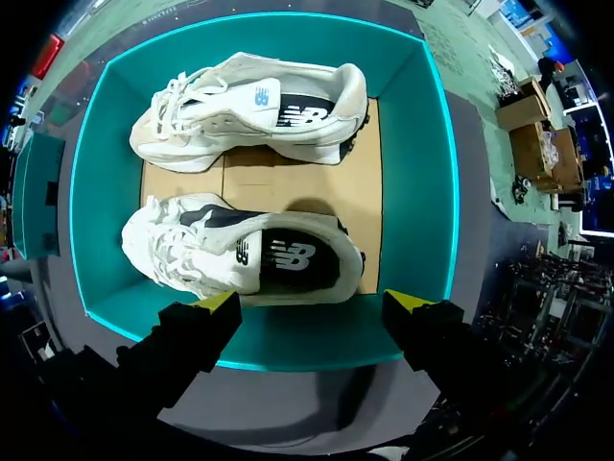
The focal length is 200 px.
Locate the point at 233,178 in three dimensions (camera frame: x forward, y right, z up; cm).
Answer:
(24.3, -9.9, 5.4)

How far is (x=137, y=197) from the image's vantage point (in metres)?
0.217

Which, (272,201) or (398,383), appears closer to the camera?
(272,201)

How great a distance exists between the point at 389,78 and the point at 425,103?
0.086 metres

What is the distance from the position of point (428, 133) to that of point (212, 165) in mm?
251

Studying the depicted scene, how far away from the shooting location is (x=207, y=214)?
176 mm

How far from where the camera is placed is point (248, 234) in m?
0.160

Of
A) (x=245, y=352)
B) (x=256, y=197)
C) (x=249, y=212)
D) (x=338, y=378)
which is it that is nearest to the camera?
(x=245, y=352)

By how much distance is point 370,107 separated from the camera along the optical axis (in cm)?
25.6

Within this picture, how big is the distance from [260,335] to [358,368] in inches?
9.19

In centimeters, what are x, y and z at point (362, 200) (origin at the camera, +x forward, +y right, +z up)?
(25.9, 6.6, 2.7)

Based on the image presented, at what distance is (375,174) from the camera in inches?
10.23

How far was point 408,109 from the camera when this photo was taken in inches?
7.14

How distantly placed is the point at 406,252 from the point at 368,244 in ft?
0.219

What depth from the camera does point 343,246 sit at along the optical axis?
0.152 meters

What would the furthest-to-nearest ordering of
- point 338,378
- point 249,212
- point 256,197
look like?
point 338,378
point 256,197
point 249,212

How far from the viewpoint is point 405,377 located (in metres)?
0.292

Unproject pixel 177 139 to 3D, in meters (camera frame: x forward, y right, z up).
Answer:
(0.163, -0.136, 0.083)

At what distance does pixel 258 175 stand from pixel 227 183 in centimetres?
4.2

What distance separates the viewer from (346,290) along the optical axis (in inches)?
5.80

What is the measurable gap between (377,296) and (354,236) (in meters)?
0.089

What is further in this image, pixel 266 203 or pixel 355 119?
pixel 266 203

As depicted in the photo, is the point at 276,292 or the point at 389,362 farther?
the point at 389,362
